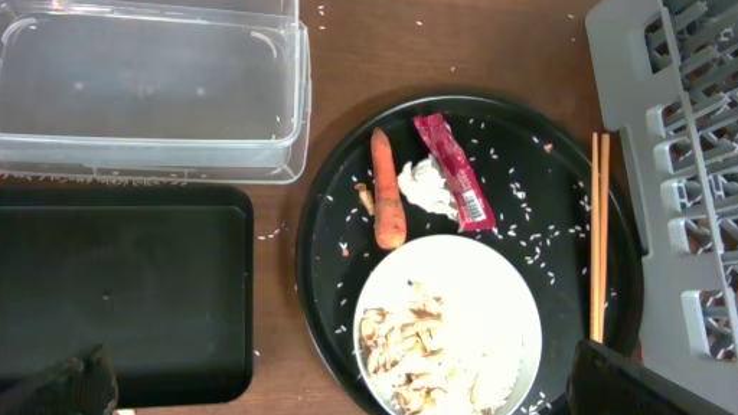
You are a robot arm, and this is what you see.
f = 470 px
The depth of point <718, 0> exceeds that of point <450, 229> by 0.085 m.
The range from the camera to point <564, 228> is 0.520 m.
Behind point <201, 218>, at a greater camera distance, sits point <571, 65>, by 0.132 m.
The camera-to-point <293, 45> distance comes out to 0.456 m.
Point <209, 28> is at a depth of 0.492 m.
